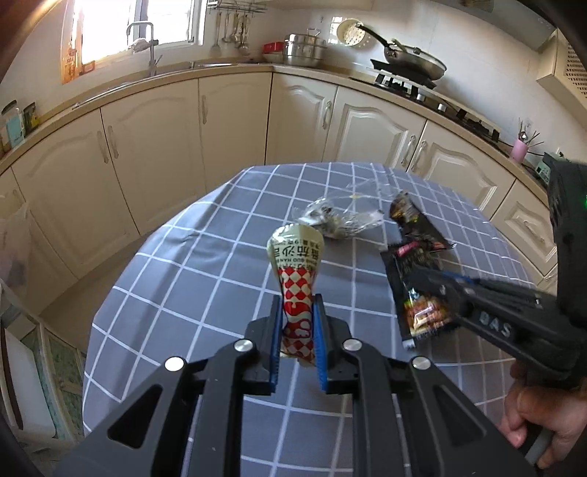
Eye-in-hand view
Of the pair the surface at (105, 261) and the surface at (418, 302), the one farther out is the surface at (105, 261).
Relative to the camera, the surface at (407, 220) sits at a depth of twenty-one centimetres.
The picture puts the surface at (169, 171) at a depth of eighty-eight centimetres.
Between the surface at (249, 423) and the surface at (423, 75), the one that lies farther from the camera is the surface at (423, 75).
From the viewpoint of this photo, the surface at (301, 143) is one hundred ten centimetres away.
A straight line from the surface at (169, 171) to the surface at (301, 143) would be sixty-eight centimetres long.
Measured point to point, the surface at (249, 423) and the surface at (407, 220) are twenty-two centimetres apart.
